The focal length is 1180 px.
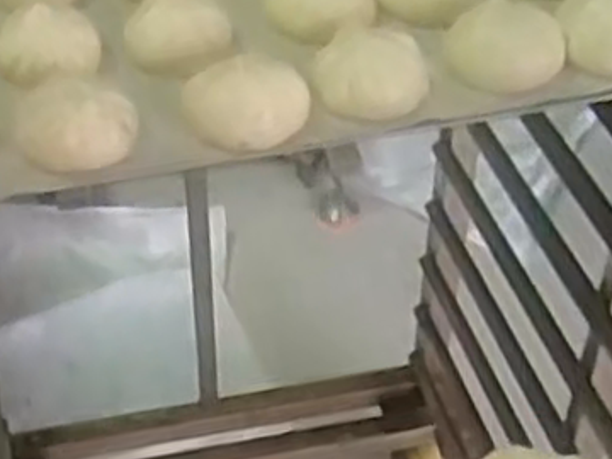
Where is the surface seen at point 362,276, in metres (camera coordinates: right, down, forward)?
(0.103, 0.087, 2.201)

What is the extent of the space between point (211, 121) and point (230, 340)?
45.43 inches

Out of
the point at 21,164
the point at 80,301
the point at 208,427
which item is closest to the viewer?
the point at 21,164

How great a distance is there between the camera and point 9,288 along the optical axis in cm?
216.1

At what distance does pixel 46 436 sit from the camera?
1.59 m

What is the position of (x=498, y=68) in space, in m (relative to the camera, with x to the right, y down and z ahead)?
(0.132, -0.111, 0.833)

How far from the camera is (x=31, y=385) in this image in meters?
1.83

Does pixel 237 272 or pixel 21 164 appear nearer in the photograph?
pixel 21 164

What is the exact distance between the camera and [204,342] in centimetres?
160.6

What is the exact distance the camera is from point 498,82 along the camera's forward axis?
835mm

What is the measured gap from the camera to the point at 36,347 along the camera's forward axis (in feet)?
6.10

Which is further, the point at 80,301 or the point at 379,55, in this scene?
the point at 80,301

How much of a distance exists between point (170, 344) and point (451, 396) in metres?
0.68

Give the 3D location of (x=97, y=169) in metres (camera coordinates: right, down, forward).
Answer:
(-0.138, -0.040, 0.771)

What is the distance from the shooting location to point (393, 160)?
2265 millimetres

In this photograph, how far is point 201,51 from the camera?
856 mm

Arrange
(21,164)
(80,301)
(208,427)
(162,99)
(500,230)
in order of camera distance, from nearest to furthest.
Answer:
(21,164), (162,99), (500,230), (208,427), (80,301)

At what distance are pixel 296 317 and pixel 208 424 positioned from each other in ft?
1.80

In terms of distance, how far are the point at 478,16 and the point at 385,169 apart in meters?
1.41

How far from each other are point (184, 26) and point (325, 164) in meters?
1.30

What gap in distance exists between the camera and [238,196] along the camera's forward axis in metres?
2.12

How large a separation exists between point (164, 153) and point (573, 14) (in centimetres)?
30.8

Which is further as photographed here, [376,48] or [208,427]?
[208,427]
